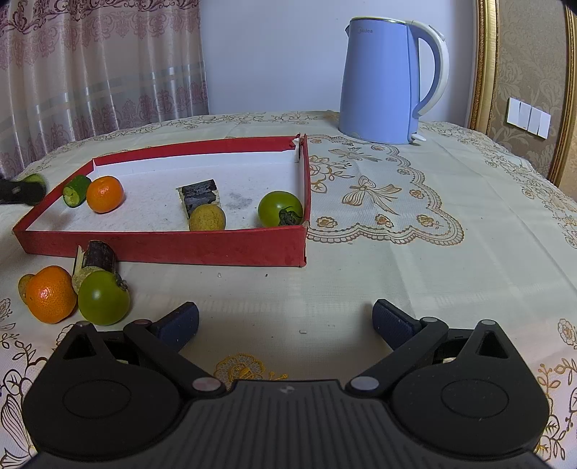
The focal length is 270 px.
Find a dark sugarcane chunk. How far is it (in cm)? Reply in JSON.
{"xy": [200, 195], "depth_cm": 21.0}
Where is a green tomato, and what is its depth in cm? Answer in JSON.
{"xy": [280, 209], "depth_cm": 19.6}
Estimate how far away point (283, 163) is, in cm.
32.0
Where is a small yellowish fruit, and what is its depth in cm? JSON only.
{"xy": [206, 217], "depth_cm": 19.5}
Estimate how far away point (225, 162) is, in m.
0.323
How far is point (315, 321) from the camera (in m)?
0.150
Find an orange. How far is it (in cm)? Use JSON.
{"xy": [105, 194], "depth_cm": 23.2}
